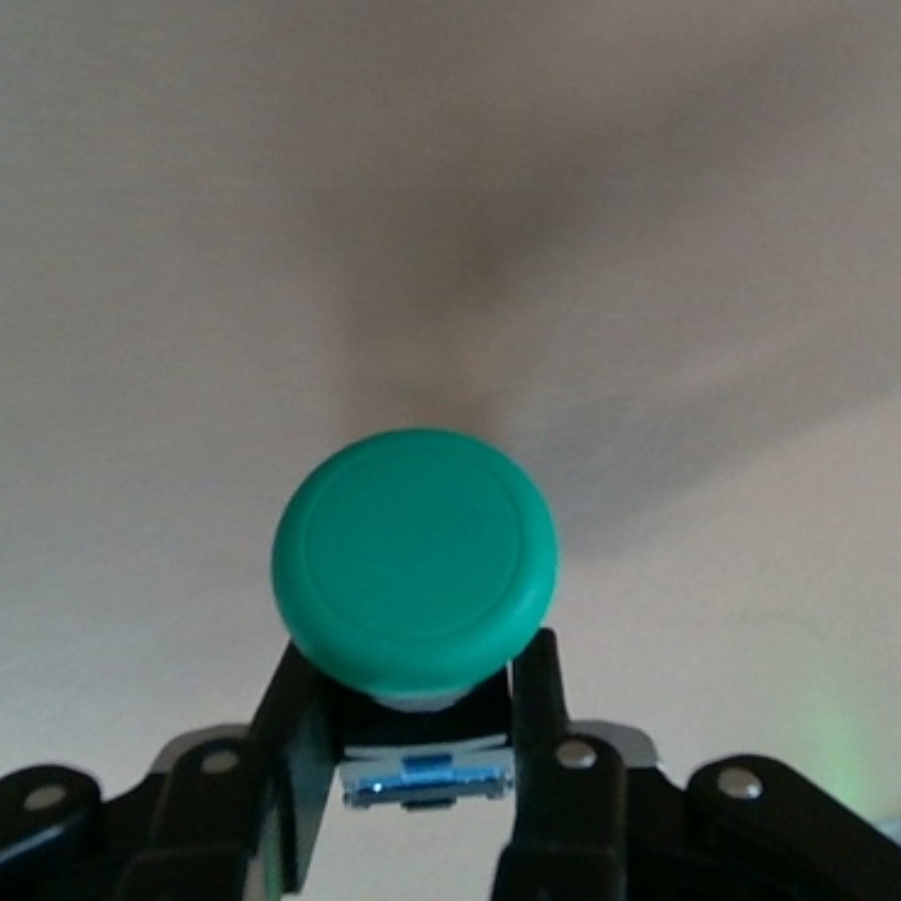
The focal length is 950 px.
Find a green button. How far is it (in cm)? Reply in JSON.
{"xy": [413, 565], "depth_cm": 12.0}
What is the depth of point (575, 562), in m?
0.202
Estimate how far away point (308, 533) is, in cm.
12.1
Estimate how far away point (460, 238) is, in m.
0.140
